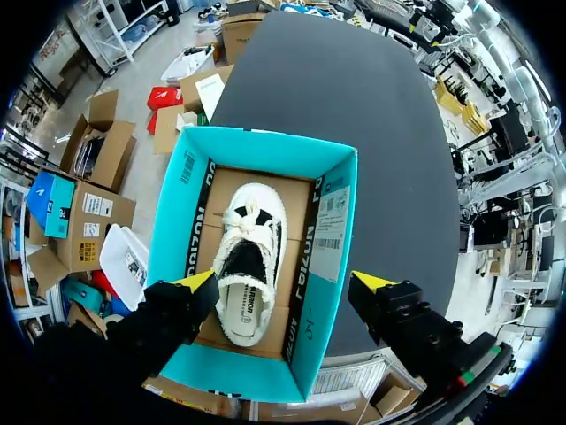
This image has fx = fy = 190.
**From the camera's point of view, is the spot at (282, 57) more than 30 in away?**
Nope

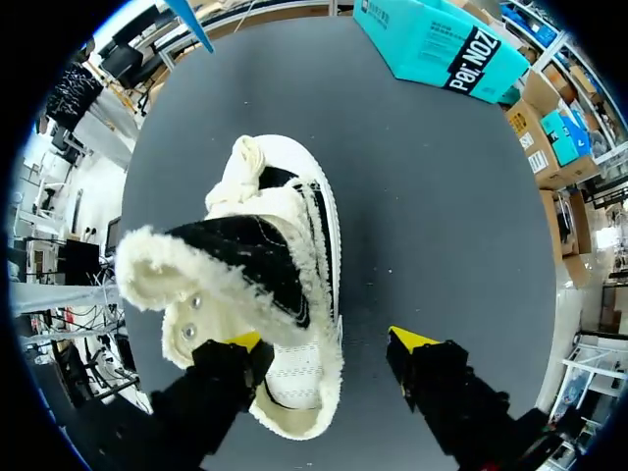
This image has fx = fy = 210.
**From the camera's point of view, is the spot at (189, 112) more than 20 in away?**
Nope

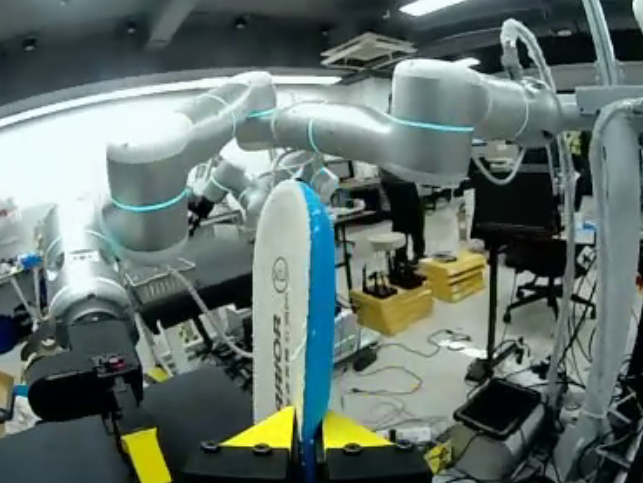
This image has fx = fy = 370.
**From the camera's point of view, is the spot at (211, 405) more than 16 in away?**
Yep

